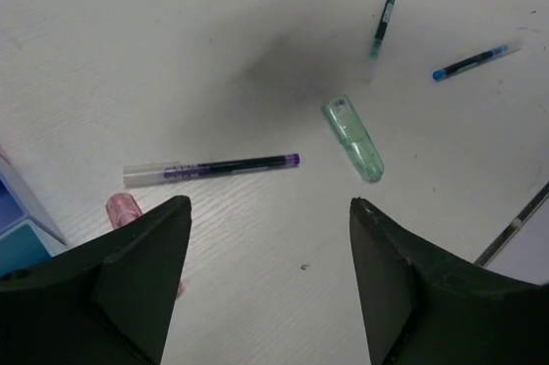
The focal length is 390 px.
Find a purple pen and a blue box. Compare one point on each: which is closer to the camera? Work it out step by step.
Purple pen: at (136, 177), depth ~ 30.3 cm
Blue box: at (4, 202), depth ~ 27.2 cm
Depths: 27.2 < 30.3
Answer: blue box
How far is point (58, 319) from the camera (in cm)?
6.4
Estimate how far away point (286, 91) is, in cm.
36.5
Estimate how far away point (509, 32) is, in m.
0.47
